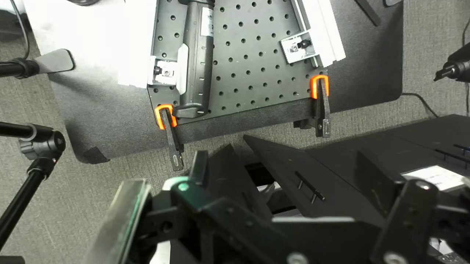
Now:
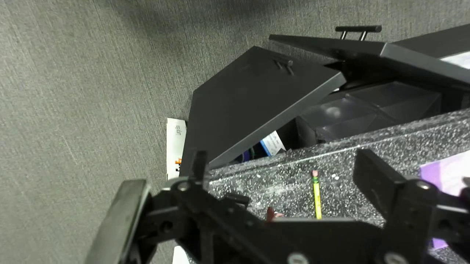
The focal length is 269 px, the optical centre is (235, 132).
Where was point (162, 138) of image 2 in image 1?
hidden
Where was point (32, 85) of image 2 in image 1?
[17, 175]
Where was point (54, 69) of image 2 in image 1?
hidden
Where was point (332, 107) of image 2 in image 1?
hidden
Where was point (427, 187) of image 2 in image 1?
on the gripper
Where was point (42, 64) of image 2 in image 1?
hidden
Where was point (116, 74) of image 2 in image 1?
[101, 164]
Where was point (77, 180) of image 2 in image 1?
[54, 263]
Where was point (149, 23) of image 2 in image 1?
hidden
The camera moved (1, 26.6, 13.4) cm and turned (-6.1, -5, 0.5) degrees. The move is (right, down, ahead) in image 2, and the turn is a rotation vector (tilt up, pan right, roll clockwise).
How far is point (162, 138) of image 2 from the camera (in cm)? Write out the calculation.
Match in image 1: hidden, so can't triangulate
Estimated depth ≈ 128.0 cm
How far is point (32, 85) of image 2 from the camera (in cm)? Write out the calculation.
Match in image 1: (17, 175)
Lens distortion: small
Without the rotation = (17, 175) rotated by (6.1, 5, -0.5) degrees = (56, 146)
Parallax in y = 146 - 85 = 61 px
Pixels from centre = 146 - 132 = 14 px
Depth = (focal length * move down - pixels from centre * move ahead) / parallax = (269 * 26.6 - 14 * 13.4) / 61 = (7155.4 - 187.6) / 61 = 6967.8 / 61 = 114.2 cm
